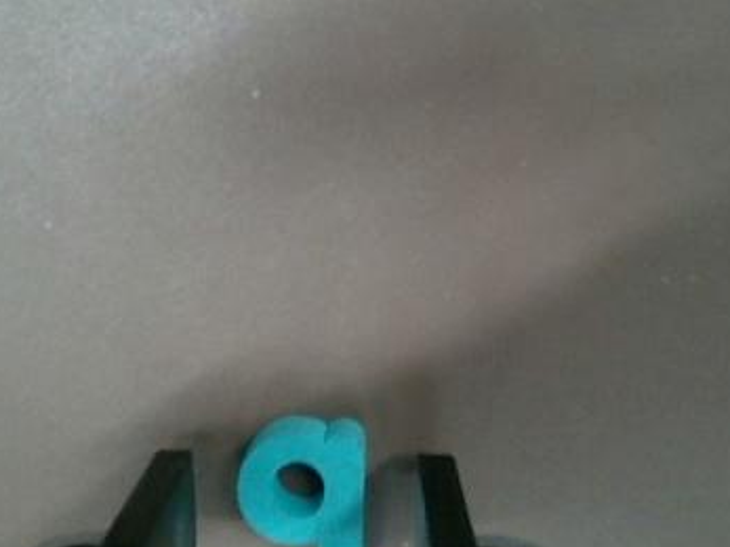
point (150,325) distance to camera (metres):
0.16
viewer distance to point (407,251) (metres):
0.15
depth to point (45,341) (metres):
0.16
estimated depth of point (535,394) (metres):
0.16
